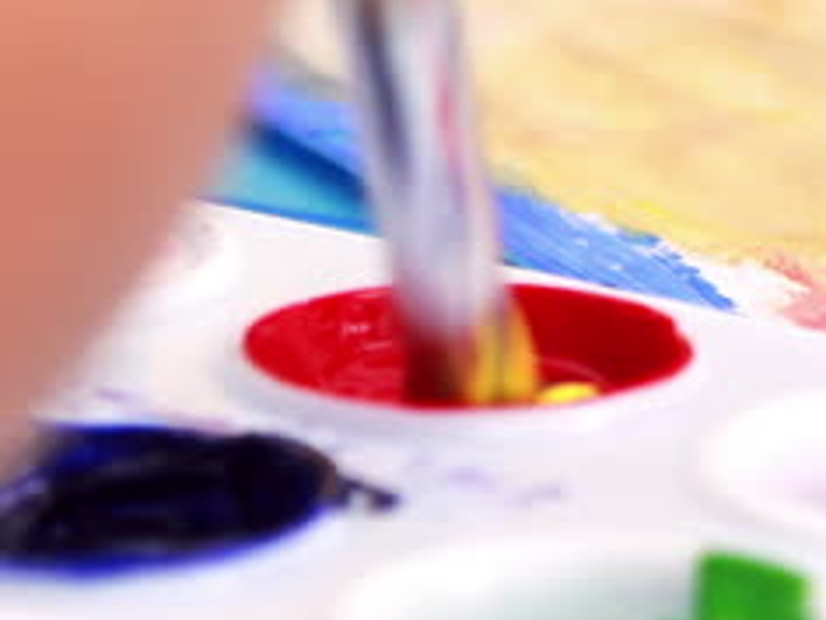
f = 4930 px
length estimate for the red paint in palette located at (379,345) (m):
0.04
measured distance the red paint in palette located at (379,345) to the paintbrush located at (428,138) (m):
0.05
